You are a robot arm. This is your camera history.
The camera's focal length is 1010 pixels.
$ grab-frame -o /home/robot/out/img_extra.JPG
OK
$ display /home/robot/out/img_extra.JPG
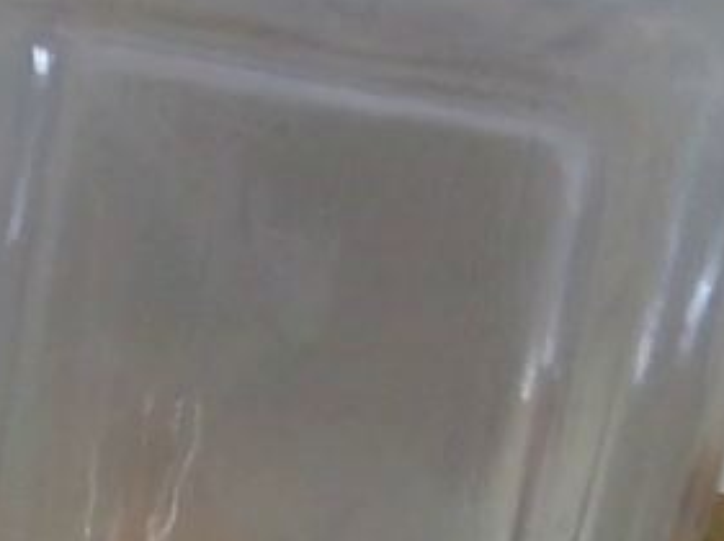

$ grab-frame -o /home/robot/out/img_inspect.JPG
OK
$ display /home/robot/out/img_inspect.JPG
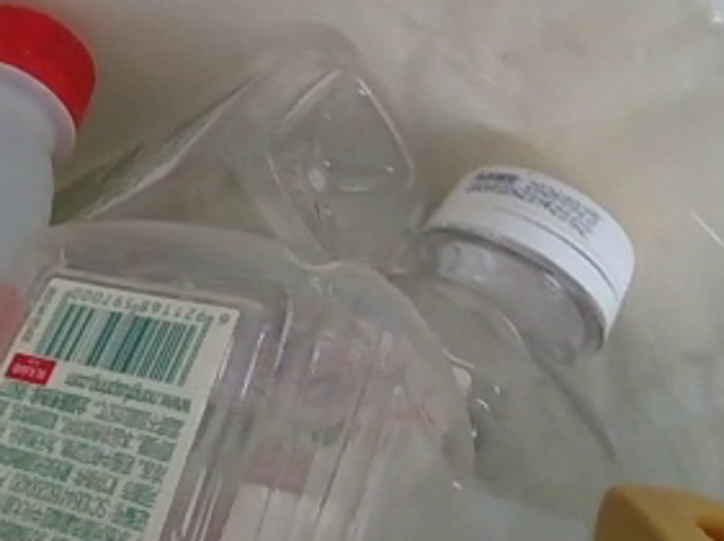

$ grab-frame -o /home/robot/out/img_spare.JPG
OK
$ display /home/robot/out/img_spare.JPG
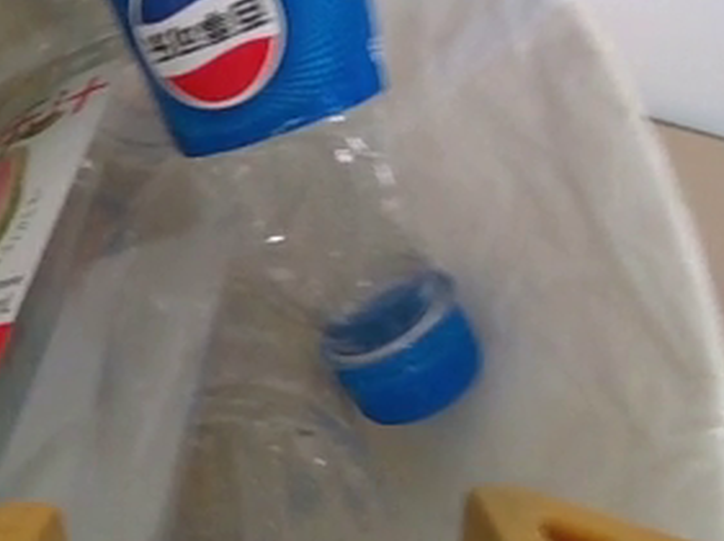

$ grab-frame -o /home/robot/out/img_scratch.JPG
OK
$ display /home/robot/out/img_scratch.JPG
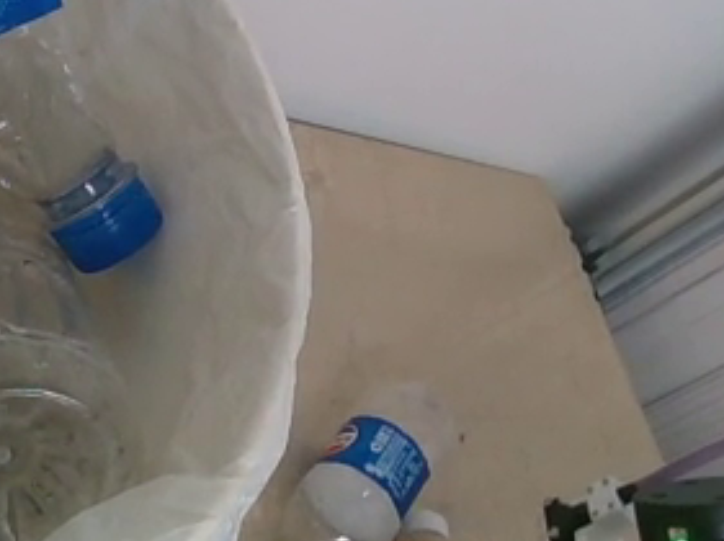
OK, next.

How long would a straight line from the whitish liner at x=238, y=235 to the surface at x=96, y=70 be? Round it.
8 centimeters

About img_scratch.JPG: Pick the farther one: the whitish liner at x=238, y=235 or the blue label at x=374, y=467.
the blue label

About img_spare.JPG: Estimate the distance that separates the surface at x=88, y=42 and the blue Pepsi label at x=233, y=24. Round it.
5 centimeters

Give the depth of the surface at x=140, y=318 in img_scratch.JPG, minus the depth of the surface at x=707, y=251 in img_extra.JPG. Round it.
14 centimeters

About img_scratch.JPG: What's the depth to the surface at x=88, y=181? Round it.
27 centimeters

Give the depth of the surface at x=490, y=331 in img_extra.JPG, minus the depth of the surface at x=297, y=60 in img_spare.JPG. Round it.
-4 centimeters

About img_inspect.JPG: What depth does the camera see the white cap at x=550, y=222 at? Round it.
18 centimeters

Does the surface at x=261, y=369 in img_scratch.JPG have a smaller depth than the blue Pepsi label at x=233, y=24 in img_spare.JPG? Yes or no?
no

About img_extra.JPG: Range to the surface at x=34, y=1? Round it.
12 centimeters

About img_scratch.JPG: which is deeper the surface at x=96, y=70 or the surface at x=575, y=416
the surface at x=575, y=416

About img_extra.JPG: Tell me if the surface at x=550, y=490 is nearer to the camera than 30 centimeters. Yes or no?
yes

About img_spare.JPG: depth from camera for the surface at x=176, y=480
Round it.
16 centimeters

